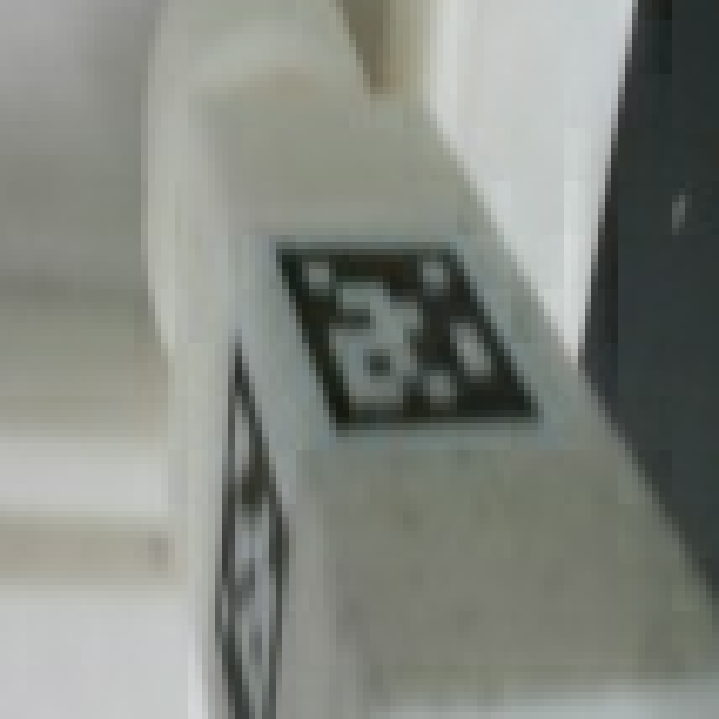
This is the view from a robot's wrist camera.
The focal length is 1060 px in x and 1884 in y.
Input: Kindly provide the distance between the spot at pixel (43, 104) and the spot at pixel (399, 708). (Unit: cm)
Output: 10.4
Input: The spot at pixel (30, 406) or the spot at pixel (628, 285): which one is farther away from the camera?
Output: spot at pixel (628, 285)
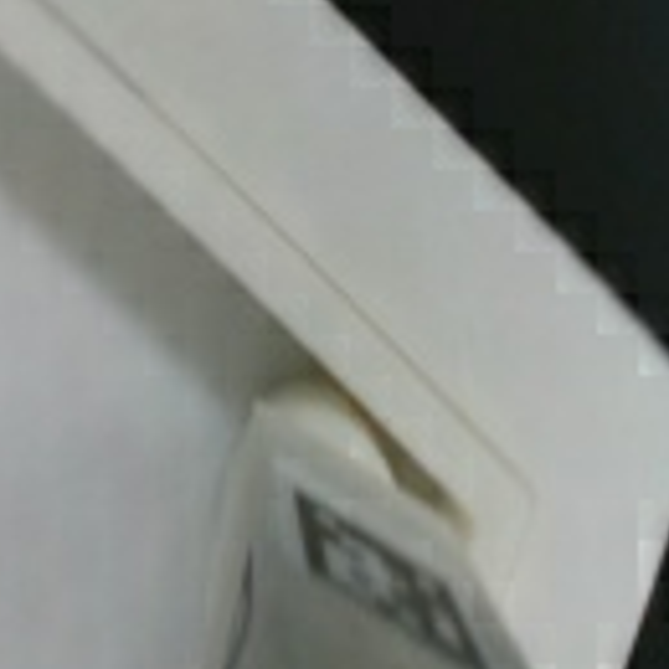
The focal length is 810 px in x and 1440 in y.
Input: Kindly provide the distance between the spot at pixel (378, 630) and the spot at pixel (321, 666). (Unit: cm)
Output: 1.4
Input: The spot at pixel (450, 640) or the spot at pixel (295, 162): which one is farther away from the camera?
Output: spot at pixel (295, 162)
